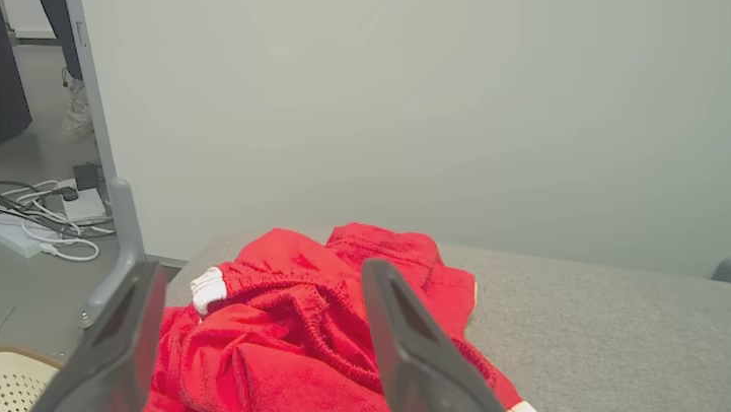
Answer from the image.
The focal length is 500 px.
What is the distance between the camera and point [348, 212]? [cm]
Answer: Depth: 78.8 cm.
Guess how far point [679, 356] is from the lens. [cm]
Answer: Approximately 38.1 cm.
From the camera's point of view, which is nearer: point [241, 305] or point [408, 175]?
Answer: I'd say point [241, 305].
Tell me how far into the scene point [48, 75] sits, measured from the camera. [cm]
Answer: Its depth is about 220.8 cm.
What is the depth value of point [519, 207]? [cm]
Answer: 75.0 cm from the camera.
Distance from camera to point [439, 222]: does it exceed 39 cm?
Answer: yes
